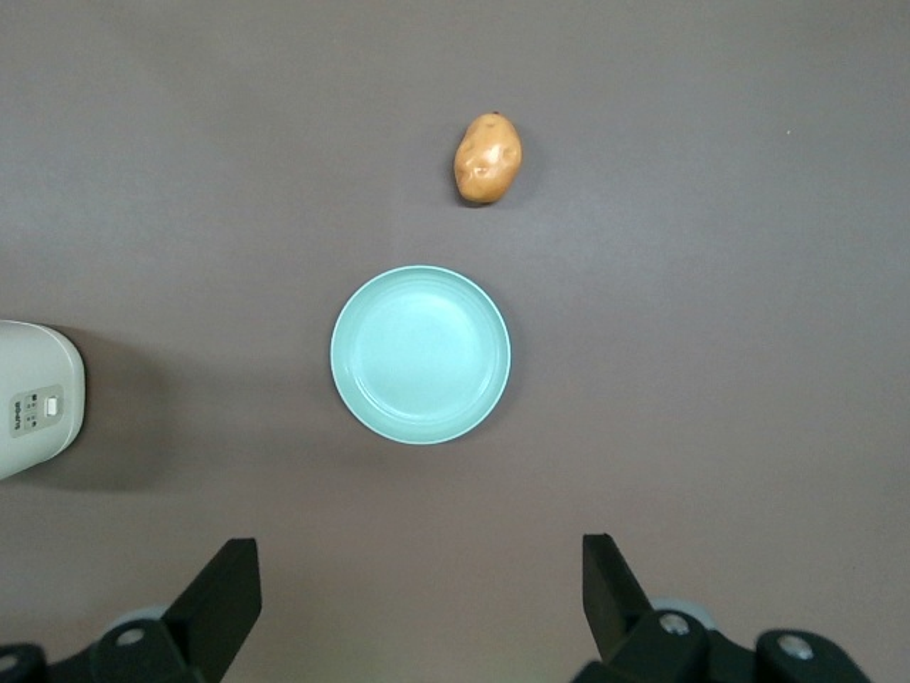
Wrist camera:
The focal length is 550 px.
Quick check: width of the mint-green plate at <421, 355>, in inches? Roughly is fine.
8 inches, roughly.
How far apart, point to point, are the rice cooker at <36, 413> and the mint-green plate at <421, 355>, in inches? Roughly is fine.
About 15 inches, straight-line.
